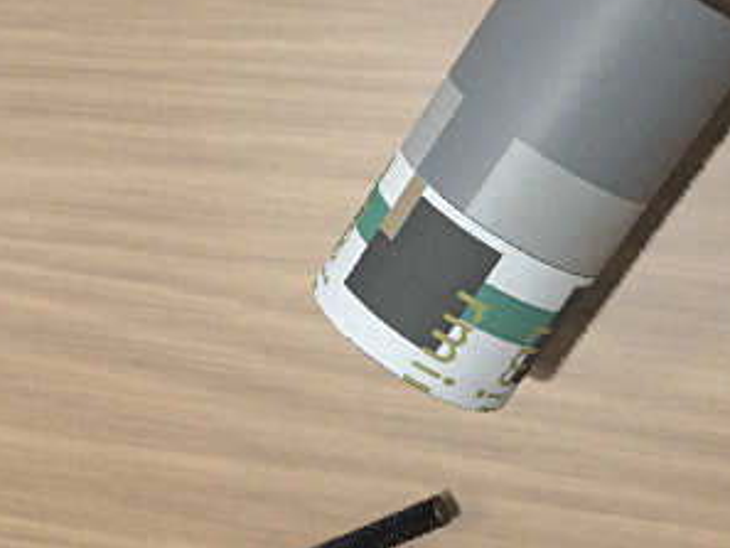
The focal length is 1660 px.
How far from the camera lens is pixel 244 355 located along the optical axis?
21.3cm

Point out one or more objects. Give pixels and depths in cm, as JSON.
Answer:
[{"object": "battery", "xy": [532, 163], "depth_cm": 17.2}]

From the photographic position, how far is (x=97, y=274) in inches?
8.59

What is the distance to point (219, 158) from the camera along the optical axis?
21.1 centimetres

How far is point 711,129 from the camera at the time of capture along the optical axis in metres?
0.19

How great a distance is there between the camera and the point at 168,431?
0.716 ft

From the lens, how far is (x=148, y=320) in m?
0.22

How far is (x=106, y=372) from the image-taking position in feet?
0.72

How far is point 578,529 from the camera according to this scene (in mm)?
203
